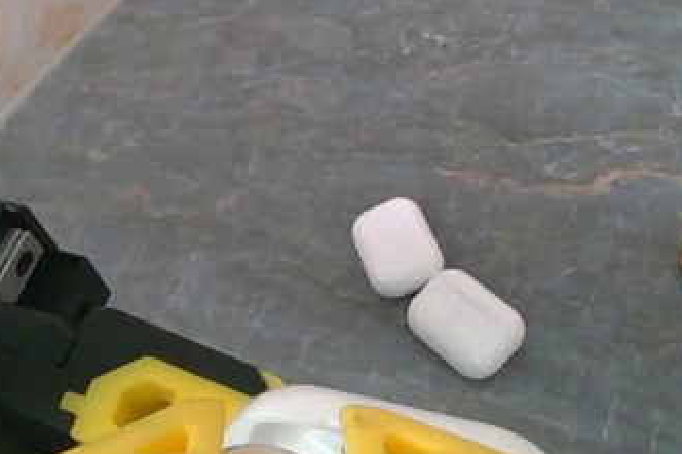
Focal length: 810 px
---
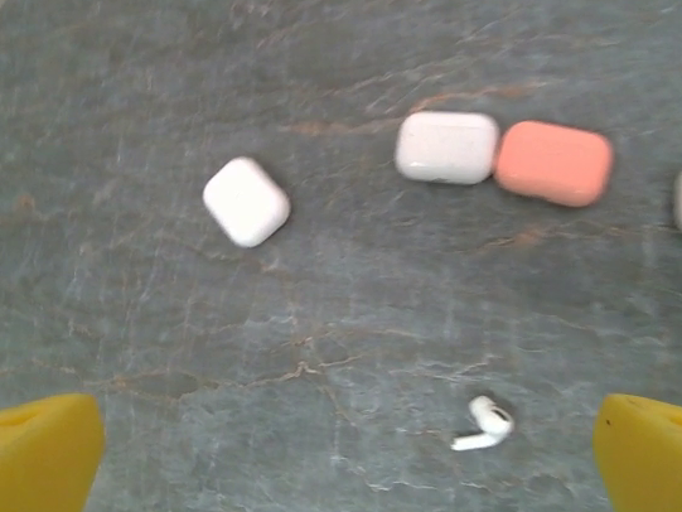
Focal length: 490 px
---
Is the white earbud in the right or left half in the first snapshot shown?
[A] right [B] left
A
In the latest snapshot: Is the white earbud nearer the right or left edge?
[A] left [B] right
B
